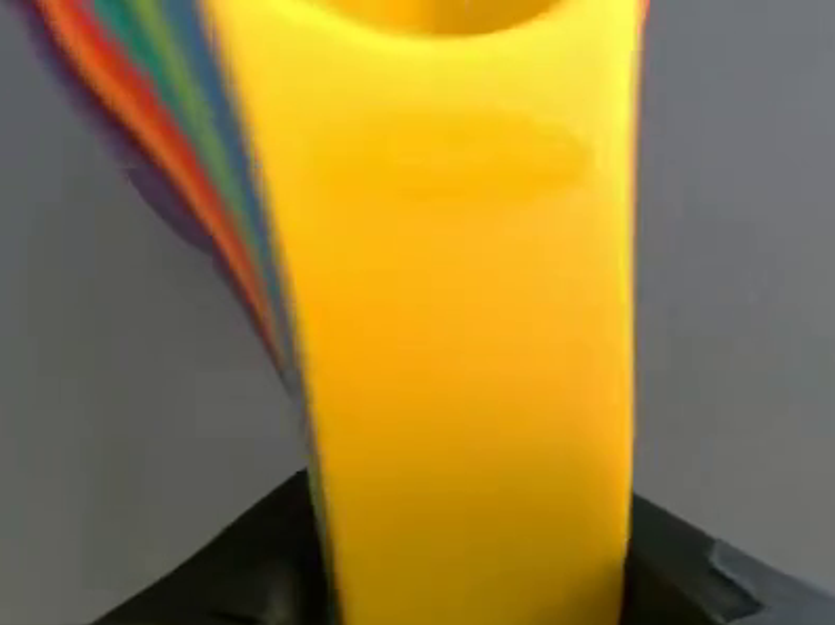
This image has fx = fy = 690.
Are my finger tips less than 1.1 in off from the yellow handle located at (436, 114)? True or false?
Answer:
false
